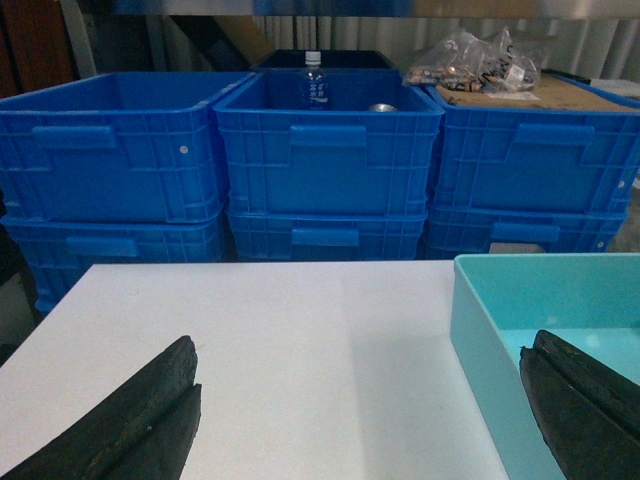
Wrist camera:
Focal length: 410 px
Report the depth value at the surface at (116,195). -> Roughly 565 mm.
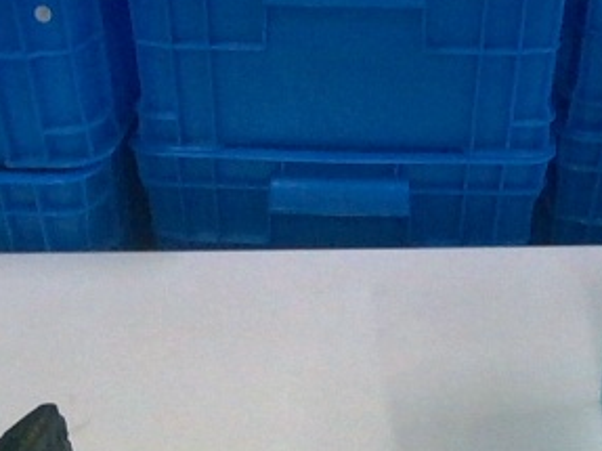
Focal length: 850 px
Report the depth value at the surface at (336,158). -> Roughly 616 mm.
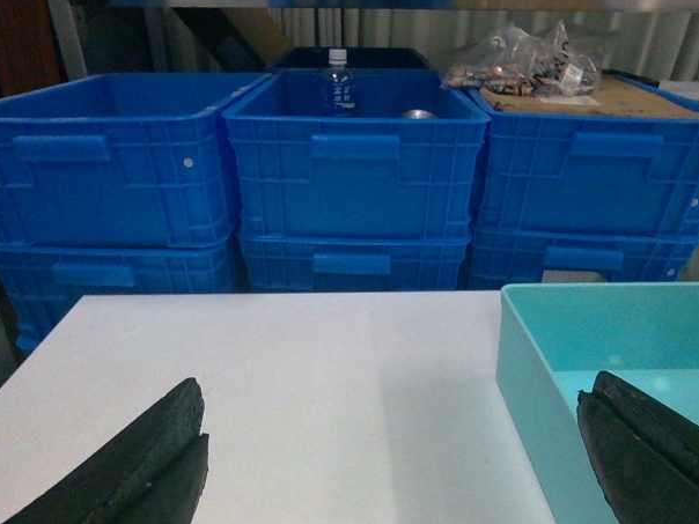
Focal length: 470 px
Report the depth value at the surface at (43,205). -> Roughly 570 mm.
